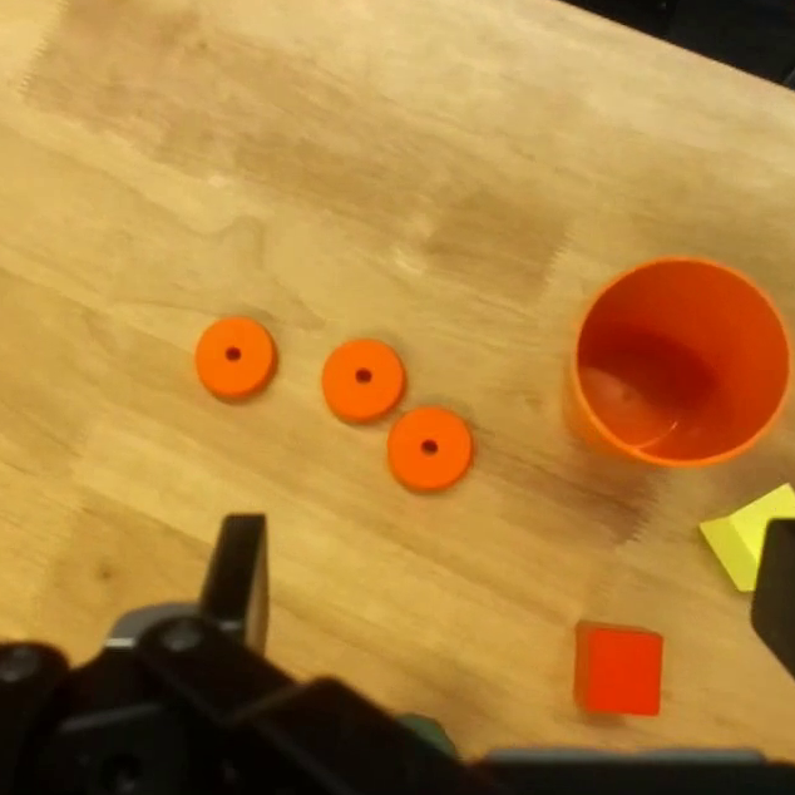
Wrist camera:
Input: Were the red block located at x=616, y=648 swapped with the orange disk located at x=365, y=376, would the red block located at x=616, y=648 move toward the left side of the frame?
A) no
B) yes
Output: B
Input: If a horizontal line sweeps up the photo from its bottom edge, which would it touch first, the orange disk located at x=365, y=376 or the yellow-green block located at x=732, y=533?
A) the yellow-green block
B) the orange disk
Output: A
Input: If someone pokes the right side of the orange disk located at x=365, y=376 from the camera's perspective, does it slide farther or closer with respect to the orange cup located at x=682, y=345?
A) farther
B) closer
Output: A
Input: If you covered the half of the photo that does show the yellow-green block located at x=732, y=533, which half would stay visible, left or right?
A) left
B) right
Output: A
